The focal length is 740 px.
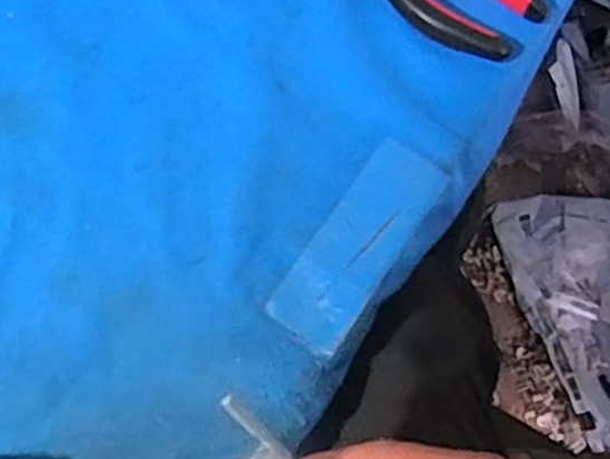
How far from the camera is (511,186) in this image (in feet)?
3.431

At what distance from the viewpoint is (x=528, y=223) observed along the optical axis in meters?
1.012

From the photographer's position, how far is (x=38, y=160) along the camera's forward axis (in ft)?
1.305

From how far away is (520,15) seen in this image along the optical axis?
1.326ft

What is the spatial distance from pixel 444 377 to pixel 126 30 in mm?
255

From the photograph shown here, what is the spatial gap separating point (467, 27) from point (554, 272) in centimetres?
65.4

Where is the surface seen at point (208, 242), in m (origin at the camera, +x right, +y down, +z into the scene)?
(-0.049, 0.006, 0.382)

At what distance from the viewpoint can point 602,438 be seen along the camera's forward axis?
2.996 feet

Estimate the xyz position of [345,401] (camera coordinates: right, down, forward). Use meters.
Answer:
(0.021, 0.088, 0.386)

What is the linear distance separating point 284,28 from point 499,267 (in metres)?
0.670

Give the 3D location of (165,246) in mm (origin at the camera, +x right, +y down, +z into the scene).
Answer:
(-70, 8, 381)

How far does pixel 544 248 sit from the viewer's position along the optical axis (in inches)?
39.37

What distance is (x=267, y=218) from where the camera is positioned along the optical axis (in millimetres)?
385

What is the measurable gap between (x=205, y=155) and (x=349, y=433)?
0.534 ft

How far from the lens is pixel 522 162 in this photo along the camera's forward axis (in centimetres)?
104.6

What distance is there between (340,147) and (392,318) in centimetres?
9.4

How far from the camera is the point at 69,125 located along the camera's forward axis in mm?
401
